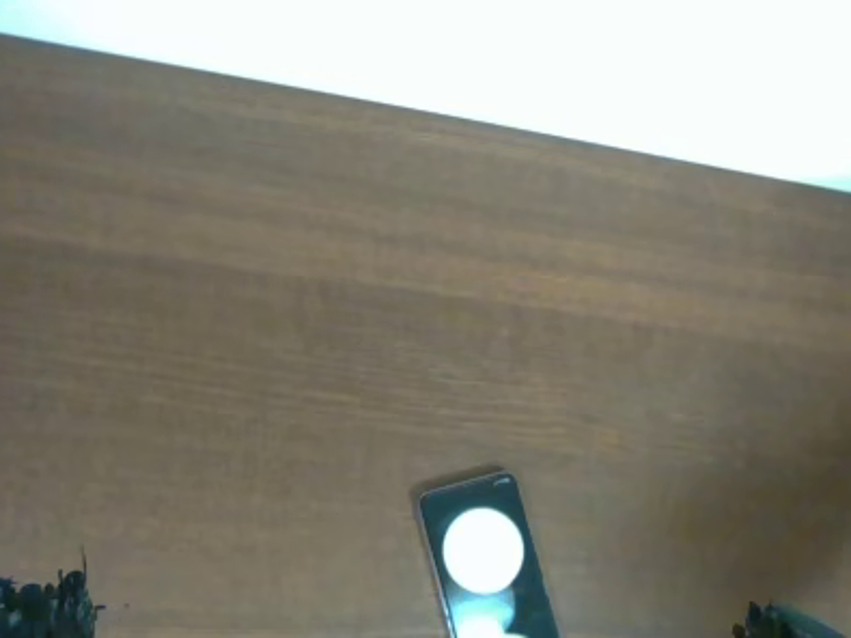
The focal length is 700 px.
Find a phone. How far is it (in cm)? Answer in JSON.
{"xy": [498, 613], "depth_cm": 46.9}
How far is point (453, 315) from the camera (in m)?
0.513
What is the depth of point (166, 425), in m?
0.457
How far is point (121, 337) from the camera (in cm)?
46.2
